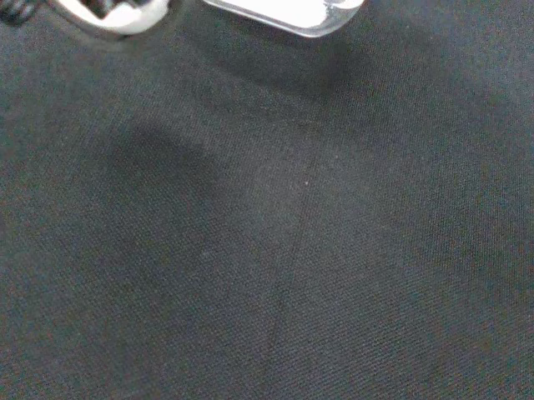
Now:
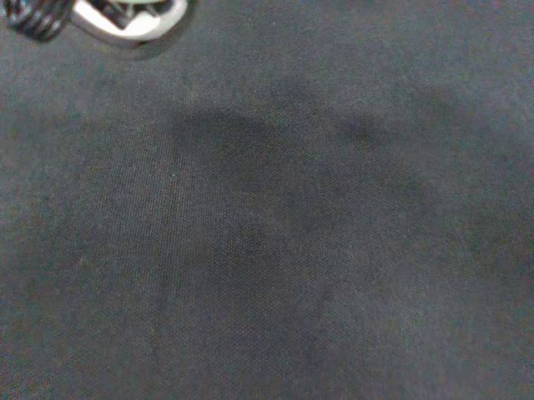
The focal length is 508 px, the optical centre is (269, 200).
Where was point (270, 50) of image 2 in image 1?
[428, 57]
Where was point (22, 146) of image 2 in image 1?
[163, 99]
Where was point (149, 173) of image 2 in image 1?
[285, 164]
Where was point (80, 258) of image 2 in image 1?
[204, 240]
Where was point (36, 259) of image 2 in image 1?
[161, 229]
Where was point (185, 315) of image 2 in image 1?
[300, 331]
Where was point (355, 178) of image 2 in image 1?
[492, 226]
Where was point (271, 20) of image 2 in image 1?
[434, 22]
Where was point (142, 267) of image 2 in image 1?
[264, 266]
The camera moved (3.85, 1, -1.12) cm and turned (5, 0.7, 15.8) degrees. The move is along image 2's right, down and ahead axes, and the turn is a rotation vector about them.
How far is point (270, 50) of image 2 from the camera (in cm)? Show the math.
In image 1: (428, 57)
Lens distortion: small
Without the rotation = (428, 57) rotated by (-5, -0.7, -15.8) degrees = (380, 68)
Parallax in x = 380 - 270 = 110 px
Pixels from centre = 380 - 269 = 111 px
Depth = (focal length * move right - pixels from centre * move ahead) / parallax = (508 * 3.85 - 111 * (-1.12)) / 110 = (1955.8 - (-124.32)) / 110 = 2080.12 / 110 = 18.9 cm
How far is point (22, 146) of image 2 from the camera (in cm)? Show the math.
In image 1: (163, 99)
Lens distortion: small
Without the rotation = (163, 99) rotated by (-5, -0.7, -15.8) degrees = (140, 177)
Parallax in x = 140 - 22 = 118 px
Pixels from centre = 140 - 269 = -129 px
Depth = (focal length * move right - pixels from centre * move ahead) / parallax = (508 * 3.85 - (-129) * (-1.12)) / 118 = (1955.8 - 144.48) / 118 = 1811.32 / 118 = 15.4 cm
